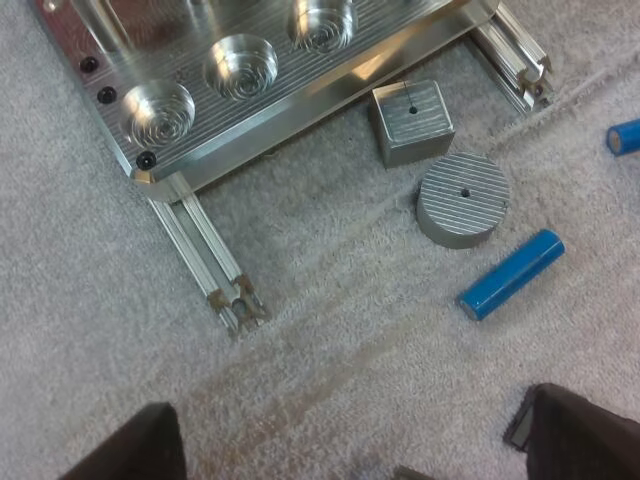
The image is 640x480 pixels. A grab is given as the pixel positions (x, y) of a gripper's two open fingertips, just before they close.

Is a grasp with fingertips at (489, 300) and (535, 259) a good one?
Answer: No

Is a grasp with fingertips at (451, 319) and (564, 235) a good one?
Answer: Yes

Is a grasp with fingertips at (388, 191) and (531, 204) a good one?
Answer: Yes

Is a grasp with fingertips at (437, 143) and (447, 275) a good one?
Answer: No

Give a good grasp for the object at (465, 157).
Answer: [[403, 182], [514, 231]]

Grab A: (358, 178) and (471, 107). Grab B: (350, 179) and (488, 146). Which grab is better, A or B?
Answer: A

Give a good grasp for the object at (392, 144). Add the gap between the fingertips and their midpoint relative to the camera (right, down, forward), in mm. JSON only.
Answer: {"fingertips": [[349, 162], [477, 124]], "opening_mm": 83, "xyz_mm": [50, -66, 374]}

